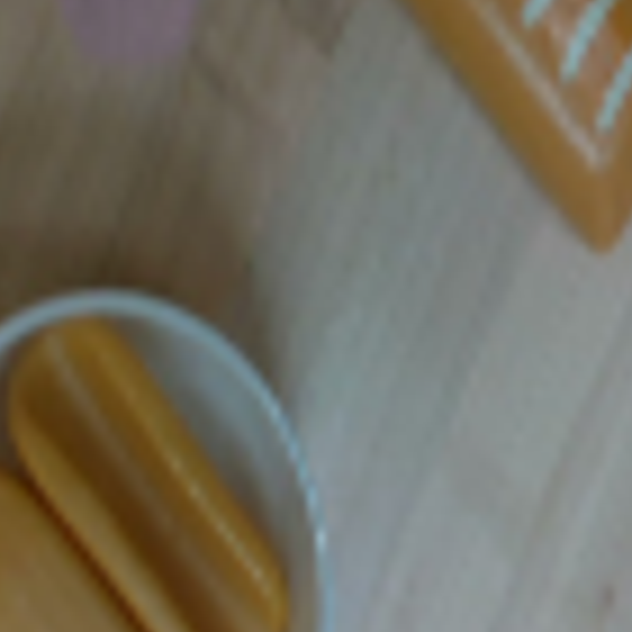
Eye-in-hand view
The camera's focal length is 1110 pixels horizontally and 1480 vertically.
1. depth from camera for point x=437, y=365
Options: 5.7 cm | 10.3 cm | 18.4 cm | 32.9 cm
32.9 cm
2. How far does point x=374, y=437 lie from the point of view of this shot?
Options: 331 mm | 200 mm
331 mm
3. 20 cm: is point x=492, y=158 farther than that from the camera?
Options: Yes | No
Yes
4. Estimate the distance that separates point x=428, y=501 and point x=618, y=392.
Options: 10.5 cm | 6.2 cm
6.2 cm
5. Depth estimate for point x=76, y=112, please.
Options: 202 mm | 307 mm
307 mm
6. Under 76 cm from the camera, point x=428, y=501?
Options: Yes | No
Yes
